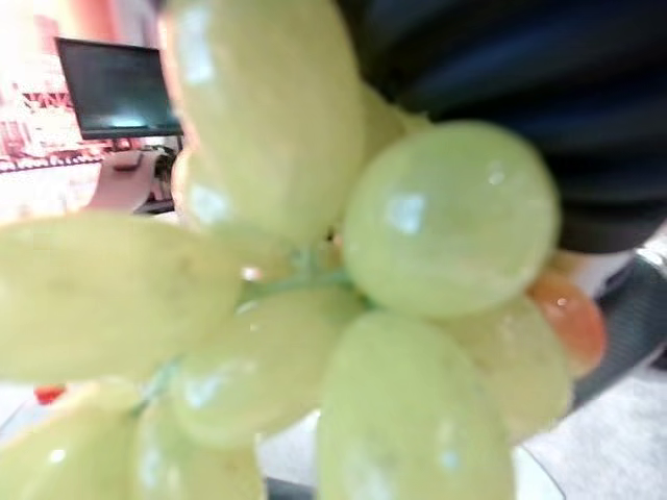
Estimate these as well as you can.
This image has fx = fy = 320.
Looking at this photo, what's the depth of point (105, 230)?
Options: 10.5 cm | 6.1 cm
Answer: 6.1 cm
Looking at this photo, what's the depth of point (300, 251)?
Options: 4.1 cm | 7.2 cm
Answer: 7.2 cm
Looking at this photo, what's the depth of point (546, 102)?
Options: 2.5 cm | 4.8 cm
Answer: 4.8 cm
